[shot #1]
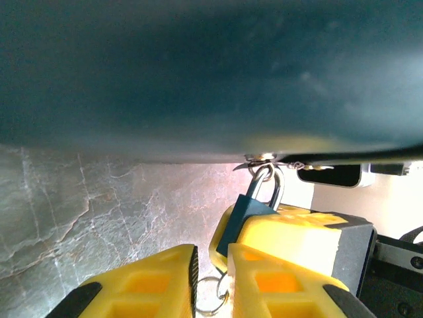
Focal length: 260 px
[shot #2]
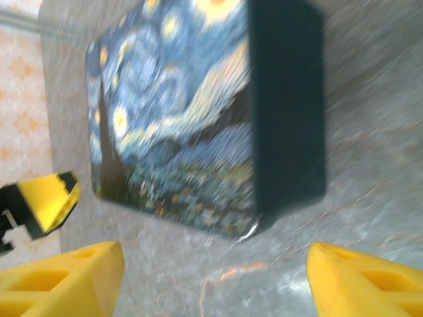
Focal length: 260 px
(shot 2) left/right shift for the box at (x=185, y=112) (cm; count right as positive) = -1.5
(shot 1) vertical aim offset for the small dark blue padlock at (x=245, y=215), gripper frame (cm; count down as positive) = -1.1
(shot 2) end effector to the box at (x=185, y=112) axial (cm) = 5.6
